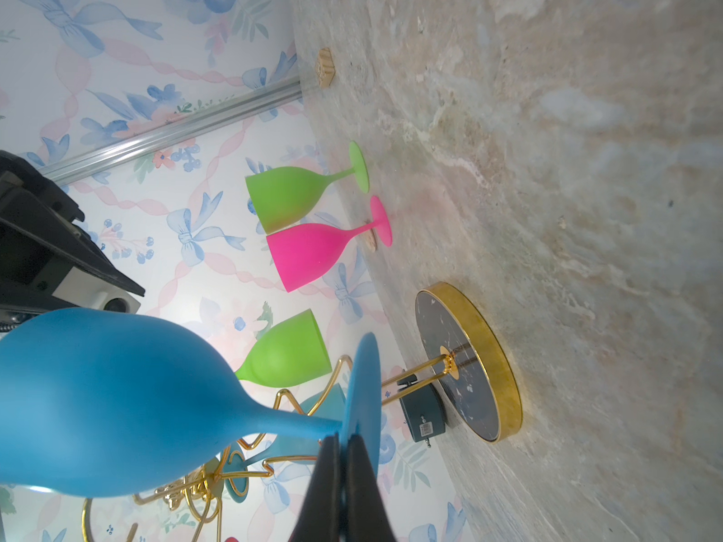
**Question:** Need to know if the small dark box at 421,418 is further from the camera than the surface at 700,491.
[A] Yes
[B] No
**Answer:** A

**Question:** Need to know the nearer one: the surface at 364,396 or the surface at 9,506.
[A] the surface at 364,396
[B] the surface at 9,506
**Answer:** A

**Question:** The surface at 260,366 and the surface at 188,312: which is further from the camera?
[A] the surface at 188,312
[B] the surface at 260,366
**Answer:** A

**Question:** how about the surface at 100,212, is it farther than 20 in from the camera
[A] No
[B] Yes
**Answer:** B

